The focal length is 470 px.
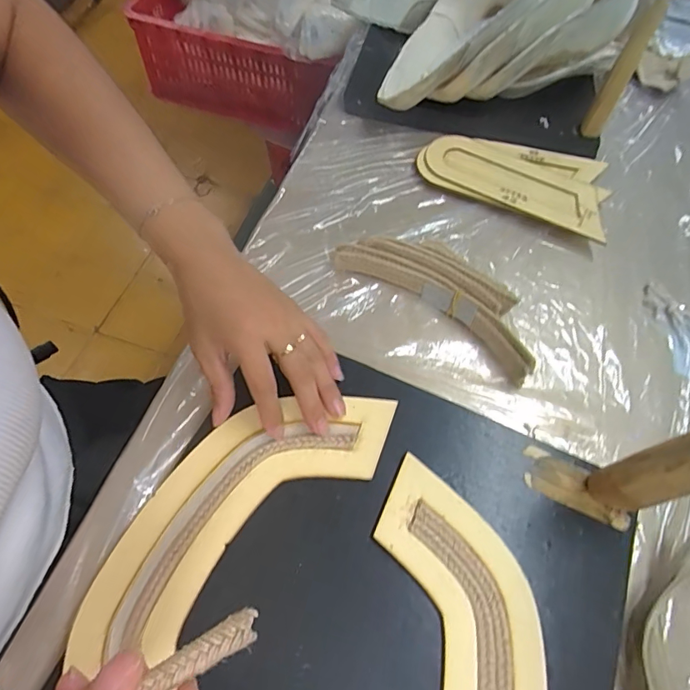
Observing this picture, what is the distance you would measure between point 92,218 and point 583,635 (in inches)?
57.58

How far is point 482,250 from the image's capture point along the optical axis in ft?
1.560

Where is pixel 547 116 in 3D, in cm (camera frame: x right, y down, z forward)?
(23.9, -26.9, 55.6)

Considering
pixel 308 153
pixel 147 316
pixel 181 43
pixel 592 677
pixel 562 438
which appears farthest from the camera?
pixel 147 316

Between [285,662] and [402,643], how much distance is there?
70 mm

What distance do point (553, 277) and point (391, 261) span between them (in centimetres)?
16.6

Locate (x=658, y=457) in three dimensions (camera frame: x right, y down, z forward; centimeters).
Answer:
(17.9, 6.5, 27.0)

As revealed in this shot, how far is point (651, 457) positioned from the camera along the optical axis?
0.908 ft

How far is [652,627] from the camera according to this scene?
0.993ft

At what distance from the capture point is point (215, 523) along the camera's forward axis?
12.09 inches

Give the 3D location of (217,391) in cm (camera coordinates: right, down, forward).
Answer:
(-9.0, 3.3, 33.4)

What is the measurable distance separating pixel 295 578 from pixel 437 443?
13.3 centimetres

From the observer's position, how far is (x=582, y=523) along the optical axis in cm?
32.8

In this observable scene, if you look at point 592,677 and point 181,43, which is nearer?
point 592,677

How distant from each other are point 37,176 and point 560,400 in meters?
1.484

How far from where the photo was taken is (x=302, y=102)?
103.1 centimetres

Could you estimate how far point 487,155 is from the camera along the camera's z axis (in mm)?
524

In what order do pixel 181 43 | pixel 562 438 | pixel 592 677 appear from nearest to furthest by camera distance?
pixel 592 677
pixel 562 438
pixel 181 43

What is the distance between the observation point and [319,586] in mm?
297

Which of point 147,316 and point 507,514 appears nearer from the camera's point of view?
point 507,514

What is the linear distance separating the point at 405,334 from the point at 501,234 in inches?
6.42

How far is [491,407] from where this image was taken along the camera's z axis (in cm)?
38.7

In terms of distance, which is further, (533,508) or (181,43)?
(181,43)
